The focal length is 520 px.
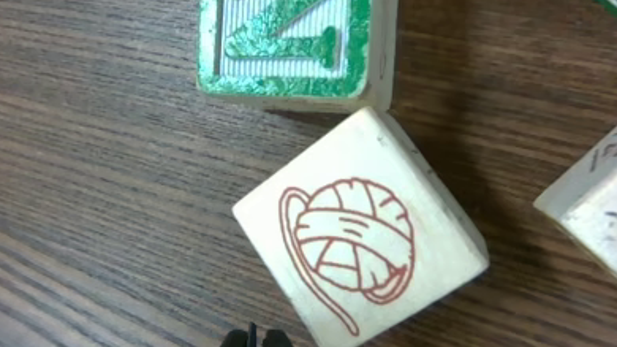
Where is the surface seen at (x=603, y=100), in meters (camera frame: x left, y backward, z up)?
(-0.053, -0.098, 0.013)

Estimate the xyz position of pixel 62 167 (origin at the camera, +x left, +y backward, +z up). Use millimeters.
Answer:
(67, -133, 2)

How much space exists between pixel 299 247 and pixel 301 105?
0.028 meters

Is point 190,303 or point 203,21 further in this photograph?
point 190,303

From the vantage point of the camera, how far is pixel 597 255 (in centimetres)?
7.2

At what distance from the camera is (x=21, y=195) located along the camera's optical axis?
0.452ft

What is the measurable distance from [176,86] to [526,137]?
0.078m

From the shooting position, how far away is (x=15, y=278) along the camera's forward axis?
139mm

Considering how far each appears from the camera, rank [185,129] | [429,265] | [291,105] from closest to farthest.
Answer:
1. [429,265]
2. [291,105]
3. [185,129]

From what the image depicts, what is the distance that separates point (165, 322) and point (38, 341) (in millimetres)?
43

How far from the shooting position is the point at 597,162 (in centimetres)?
8.4

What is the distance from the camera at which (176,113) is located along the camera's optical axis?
123 mm

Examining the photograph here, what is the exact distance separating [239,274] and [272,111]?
0.039 m

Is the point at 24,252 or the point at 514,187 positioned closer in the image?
the point at 514,187

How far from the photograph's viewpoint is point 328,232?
82mm

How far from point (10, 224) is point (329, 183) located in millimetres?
107

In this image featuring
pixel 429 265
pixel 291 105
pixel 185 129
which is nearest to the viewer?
pixel 429 265

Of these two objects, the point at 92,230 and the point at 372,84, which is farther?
the point at 92,230

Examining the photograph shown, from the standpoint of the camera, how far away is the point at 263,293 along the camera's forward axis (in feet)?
0.387

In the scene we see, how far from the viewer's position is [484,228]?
104 mm

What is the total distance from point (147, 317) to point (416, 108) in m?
0.082

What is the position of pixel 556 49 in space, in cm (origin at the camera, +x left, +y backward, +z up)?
(-4.6, -10.0, 2.3)

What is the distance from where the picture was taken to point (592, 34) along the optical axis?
9.8 centimetres
